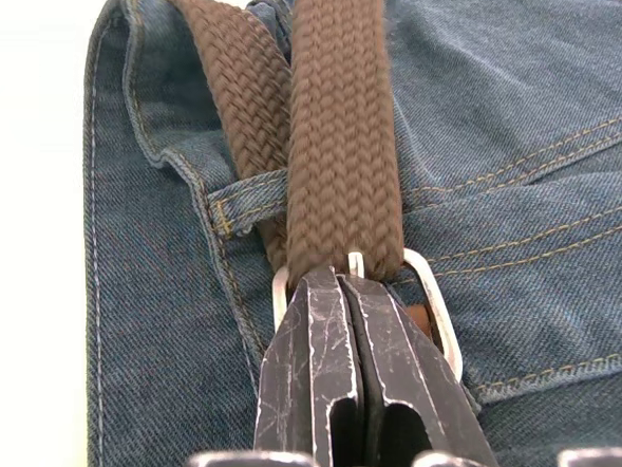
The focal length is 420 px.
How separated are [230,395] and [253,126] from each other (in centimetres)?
7.2

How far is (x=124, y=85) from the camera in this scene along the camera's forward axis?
0.455 feet

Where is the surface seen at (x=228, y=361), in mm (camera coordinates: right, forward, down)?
(-20, 102, 32)

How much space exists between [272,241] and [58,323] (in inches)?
2.81

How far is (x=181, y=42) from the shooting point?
0.449ft

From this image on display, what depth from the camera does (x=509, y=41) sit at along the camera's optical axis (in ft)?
0.61

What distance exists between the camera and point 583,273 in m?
0.11

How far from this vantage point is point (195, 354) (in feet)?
0.34

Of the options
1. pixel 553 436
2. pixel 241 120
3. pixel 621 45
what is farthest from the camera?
pixel 621 45

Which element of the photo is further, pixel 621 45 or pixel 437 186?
pixel 621 45

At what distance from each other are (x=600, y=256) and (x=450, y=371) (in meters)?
0.08

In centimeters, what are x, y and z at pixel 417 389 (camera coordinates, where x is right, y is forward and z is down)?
(1.5, 5.9, 2.3)

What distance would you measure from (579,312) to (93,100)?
0.523 ft

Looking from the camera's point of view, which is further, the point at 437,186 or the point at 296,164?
the point at 437,186

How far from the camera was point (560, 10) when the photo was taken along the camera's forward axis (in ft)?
0.64

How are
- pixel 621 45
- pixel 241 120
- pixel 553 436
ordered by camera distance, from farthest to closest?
pixel 621 45
pixel 241 120
pixel 553 436

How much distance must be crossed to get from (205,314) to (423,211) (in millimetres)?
68

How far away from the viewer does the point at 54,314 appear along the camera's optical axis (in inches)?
4.90

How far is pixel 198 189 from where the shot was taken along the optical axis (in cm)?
11.2

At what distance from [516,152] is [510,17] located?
0.309 ft

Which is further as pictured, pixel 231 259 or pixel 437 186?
pixel 437 186

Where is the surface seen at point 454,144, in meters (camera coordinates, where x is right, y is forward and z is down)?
(0.052, 0.150, -0.032)

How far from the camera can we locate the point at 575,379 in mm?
95
